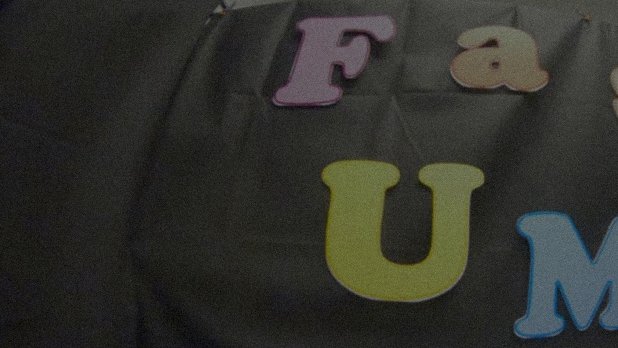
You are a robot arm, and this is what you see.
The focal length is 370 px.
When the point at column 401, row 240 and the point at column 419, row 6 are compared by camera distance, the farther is the point at column 419, row 6.
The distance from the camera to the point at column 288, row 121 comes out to 919 millimeters.
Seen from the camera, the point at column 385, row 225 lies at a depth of 757 millimeters.
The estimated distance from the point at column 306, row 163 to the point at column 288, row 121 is 147 millimeters.
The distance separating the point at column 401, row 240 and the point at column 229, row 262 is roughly 401 millimeters.
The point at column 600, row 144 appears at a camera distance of 659 millimeters.
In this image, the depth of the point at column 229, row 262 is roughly 805 millimeters.
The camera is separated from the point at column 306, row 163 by 856 millimeters.
